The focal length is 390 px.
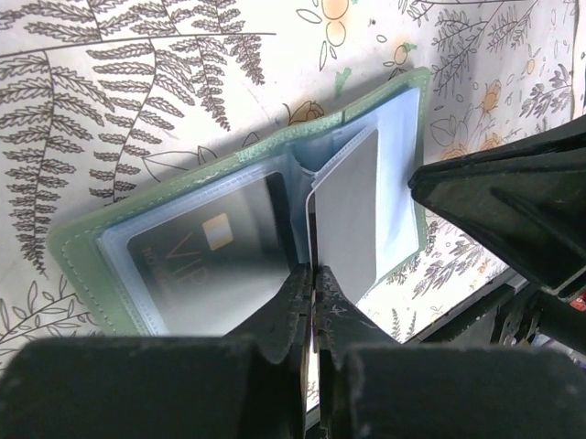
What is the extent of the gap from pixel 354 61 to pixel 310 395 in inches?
4.78

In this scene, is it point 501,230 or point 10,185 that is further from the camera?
point 501,230

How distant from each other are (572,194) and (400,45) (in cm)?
9.4

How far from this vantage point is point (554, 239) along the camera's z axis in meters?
0.160

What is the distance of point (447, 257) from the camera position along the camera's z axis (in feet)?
0.840

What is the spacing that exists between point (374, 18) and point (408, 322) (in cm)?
18.2

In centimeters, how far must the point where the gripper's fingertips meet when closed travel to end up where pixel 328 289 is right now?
3.5

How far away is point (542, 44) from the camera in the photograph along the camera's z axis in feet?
0.793

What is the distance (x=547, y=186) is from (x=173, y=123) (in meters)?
0.143

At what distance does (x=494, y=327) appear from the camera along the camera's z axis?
1.158 feet

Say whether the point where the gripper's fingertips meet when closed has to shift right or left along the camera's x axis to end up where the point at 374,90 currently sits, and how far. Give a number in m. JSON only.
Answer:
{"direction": "right", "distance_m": 0.026}

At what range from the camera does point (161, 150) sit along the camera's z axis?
0.119 m

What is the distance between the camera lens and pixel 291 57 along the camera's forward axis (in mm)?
136

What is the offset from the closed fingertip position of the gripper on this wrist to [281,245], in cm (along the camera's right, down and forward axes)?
(-1.2, -1.0, 0.3)

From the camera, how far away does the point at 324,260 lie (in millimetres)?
154

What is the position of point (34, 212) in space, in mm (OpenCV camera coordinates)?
(-66, -2, 105)

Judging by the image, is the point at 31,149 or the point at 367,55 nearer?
the point at 31,149

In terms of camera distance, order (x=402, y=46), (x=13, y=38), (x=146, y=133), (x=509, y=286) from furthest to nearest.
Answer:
(x=509, y=286), (x=402, y=46), (x=146, y=133), (x=13, y=38)

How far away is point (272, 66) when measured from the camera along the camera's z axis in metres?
0.132

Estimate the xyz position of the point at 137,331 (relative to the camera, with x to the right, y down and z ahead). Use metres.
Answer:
(-0.050, 0.036, 0.129)

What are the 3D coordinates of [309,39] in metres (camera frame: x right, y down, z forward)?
(0.006, -0.063, 0.138)

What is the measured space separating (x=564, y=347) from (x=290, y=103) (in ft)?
1.346

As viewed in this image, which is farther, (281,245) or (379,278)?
(379,278)

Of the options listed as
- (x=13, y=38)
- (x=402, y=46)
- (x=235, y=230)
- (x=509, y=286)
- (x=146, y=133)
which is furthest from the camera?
(x=509, y=286)

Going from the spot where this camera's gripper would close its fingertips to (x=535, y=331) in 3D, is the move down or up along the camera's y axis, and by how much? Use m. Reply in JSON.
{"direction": "down", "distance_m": 0.099}

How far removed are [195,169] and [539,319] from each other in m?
0.408

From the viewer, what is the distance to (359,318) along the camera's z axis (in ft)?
0.298
